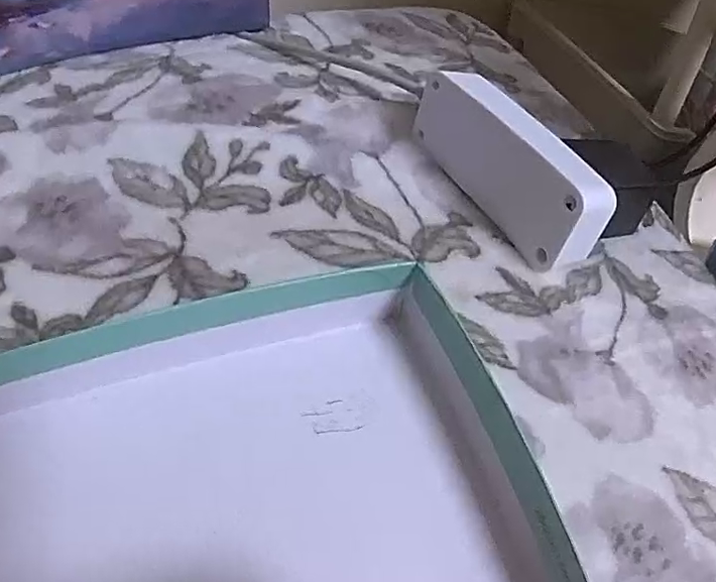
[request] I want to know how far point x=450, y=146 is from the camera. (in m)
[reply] Somewhere near 0.324 meters.
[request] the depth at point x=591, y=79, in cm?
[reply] About 47.1 centimeters from the camera.
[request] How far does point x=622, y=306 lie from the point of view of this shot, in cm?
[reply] About 29.3 centimeters from the camera.
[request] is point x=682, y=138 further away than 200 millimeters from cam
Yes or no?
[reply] Yes.
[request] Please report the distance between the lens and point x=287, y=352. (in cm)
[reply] Around 23.4 centimeters.
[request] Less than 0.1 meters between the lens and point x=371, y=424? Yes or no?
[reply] No.
